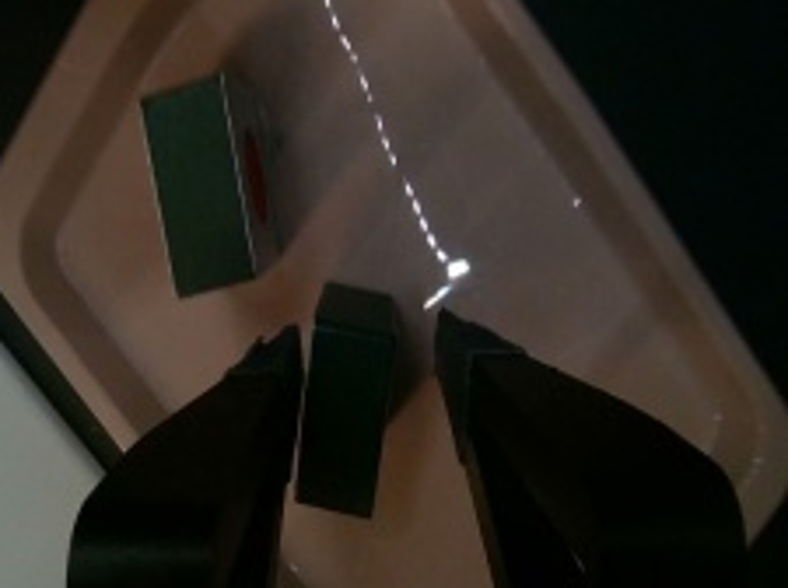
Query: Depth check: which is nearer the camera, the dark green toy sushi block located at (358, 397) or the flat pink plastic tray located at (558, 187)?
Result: In the comparison between the dark green toy sushi block located at (358, 397) and the flat pink plastic tray located at (558, 187), the closer to the camera is the dark green toy sushi block.
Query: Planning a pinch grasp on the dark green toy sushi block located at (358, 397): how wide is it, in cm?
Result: To fit around the dark green toy sushi block located at (358, 397), the fingers should spread 2.0 centimeters.
